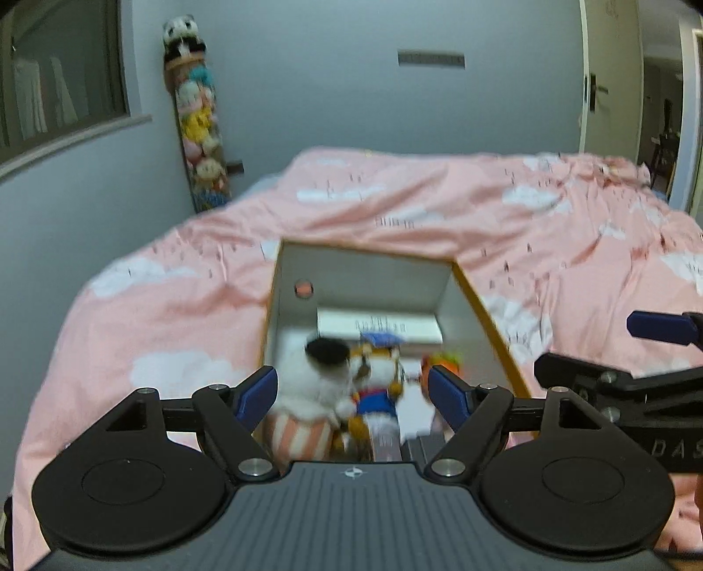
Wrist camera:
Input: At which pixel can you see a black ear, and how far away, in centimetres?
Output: <327, 351>, 26.4 cm
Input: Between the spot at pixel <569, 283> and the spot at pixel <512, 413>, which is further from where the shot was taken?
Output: The spot at pixel <569, 283>.
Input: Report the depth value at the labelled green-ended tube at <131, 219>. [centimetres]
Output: Not found.
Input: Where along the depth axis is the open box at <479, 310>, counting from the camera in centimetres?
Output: ~33.3 cm.
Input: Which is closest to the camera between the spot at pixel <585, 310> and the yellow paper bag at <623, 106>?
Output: Yellow paper bag not found.
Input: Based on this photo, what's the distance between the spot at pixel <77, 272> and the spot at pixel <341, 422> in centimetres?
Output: ~141.9 cm.
